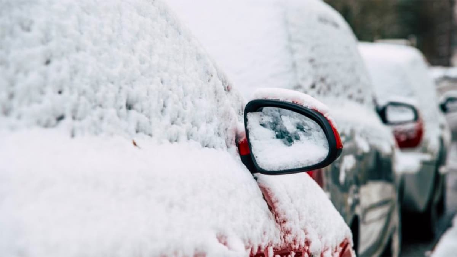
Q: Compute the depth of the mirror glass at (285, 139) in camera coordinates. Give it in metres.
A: The mirror glass at (285, 139) sits about 2.05m away.
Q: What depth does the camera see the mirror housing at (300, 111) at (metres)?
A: Maybe 2.04m.
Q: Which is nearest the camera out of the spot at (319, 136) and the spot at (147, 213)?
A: Should be the spot at (147, 213).
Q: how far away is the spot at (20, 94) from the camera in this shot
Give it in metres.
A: 1.74m, roughly.
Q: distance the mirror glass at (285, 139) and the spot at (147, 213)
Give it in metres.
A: Around 0.40m.
